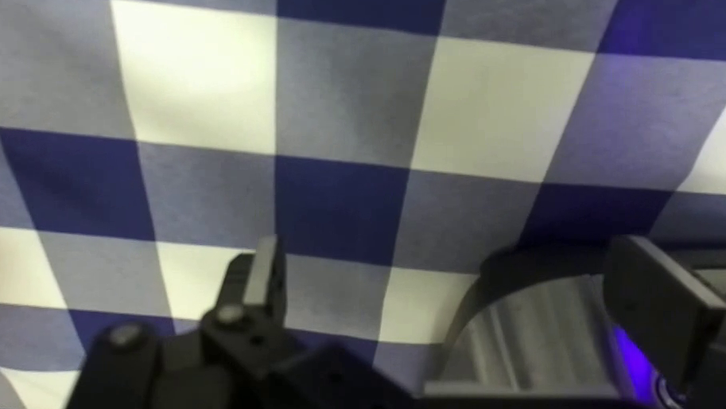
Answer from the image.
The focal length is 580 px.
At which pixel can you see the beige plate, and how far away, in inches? Not in the image
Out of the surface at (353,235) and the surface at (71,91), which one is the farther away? The surface at (353,235)
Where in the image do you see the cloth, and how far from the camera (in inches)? (348,94), 6.3 in
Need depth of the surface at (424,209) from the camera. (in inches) Approximately 7.5 in
